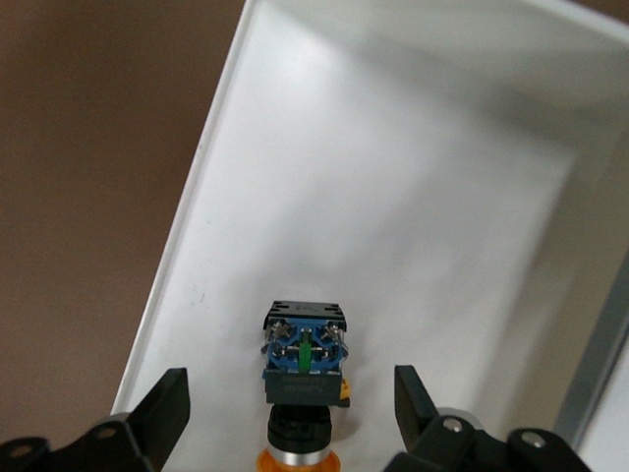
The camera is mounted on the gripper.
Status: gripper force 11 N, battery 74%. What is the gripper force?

11 N

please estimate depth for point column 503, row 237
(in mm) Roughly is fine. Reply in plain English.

From the lens, point column 503, row 237 is about 269 millimeters away.

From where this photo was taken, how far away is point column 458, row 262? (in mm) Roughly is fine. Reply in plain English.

Relative to the camera, point column 458, row 262 sits at a depth of 270 millimeters.

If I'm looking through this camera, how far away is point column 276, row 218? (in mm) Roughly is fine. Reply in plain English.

From where the picture was taken, point column 276, row 218 is about 267 millimeters away.

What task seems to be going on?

The gripper seems to be reaching to pick up an electrical push-button switch from a white bin.

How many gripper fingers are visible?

Two

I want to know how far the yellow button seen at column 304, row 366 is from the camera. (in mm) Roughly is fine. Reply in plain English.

From the viewpoint of this photo, the yellow button seen at column 304, row 366 is 214 millimeters away.

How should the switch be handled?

Grip it gently by its solid body, avoiding the exposed metal terminals.

